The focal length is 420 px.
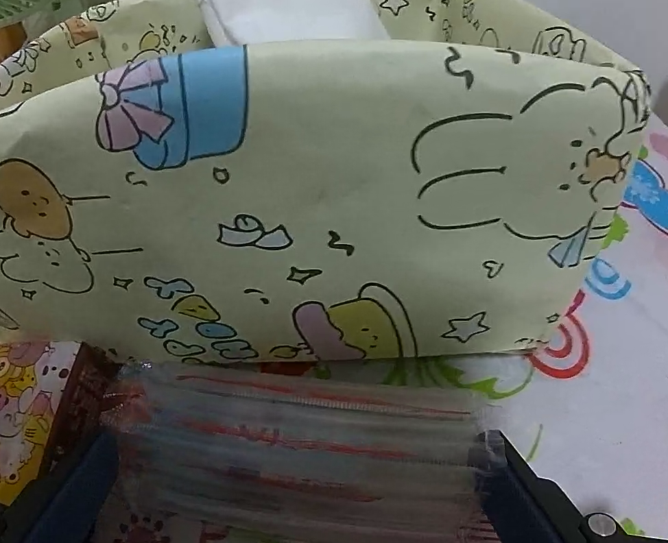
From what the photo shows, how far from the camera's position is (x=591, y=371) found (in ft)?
0.415

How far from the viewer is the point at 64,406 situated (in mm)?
98

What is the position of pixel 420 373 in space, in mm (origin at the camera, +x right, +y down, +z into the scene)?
(28, 32, 129)

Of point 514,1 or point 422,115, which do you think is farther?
point 514,1

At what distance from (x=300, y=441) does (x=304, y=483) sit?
11 millimetres

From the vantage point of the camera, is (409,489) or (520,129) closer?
(520,129)

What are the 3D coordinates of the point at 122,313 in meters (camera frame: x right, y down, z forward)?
(-0.056, 0.010, 0.102)

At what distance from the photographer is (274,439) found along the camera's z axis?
0.331 feet

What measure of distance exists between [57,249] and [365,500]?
9.7 centimetres

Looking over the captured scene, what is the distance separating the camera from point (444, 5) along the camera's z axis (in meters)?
0.168

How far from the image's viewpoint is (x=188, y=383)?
0.114 m

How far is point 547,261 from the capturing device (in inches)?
3.71

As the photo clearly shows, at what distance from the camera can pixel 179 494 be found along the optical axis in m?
0.099

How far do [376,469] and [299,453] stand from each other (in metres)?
0.020

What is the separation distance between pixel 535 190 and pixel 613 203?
2.5 cm

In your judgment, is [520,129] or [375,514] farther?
[375,514]

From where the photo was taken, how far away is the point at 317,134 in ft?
0.224
